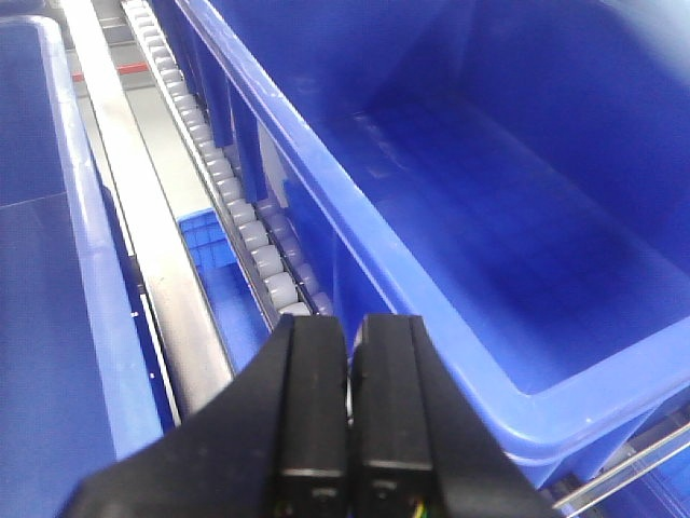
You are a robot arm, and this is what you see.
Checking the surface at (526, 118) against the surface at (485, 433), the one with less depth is the surface at (485, 433).
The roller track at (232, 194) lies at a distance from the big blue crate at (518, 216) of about 0.287 m.
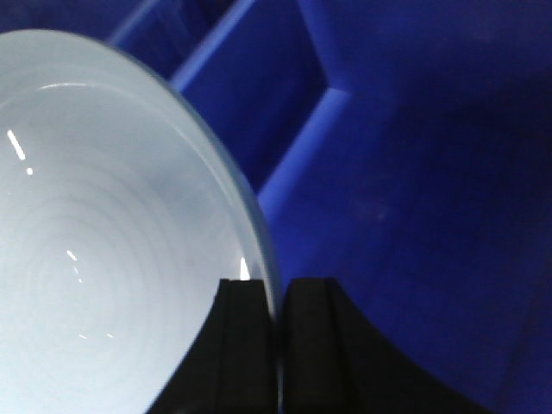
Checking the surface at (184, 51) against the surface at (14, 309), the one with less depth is the surface at (14, 309).
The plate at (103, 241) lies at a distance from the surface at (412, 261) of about 0.324 m.
